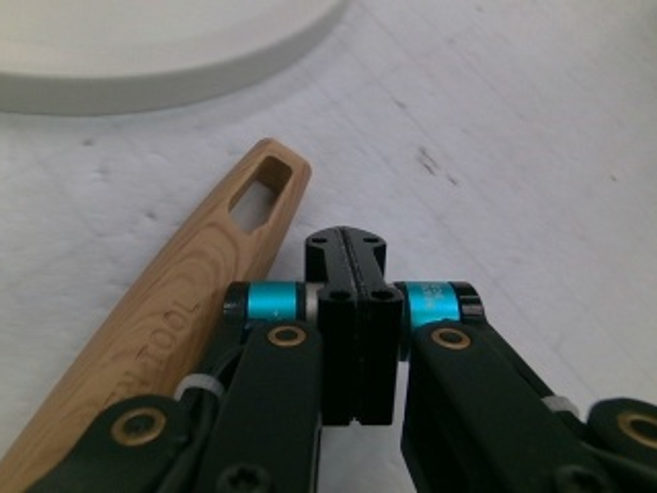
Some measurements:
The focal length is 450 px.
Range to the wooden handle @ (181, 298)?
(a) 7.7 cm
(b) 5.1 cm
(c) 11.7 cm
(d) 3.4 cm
(a)
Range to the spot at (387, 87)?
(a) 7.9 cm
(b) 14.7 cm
(b)
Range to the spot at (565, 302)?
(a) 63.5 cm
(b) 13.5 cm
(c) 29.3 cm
(b)
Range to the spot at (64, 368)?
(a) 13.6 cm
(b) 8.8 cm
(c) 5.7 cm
(b)
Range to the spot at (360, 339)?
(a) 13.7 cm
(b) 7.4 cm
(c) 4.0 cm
(b)
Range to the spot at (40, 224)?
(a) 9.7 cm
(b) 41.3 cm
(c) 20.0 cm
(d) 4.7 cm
(a)
